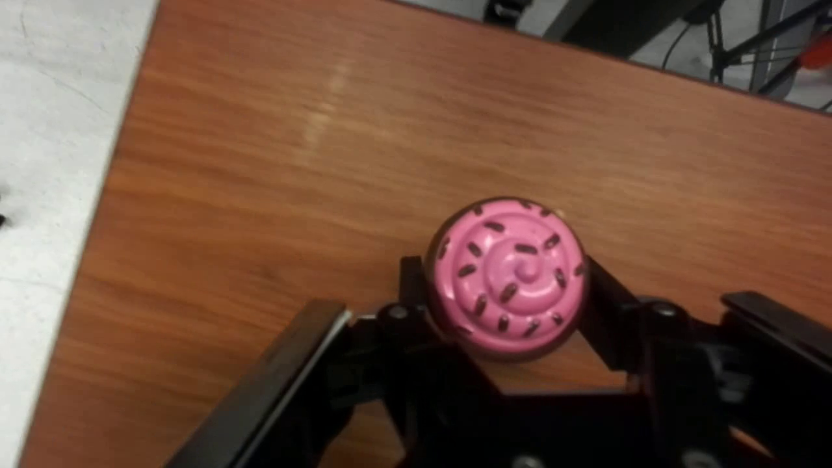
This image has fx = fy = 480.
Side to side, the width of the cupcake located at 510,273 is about 4.6 cm.
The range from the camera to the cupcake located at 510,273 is 12.8 cm.
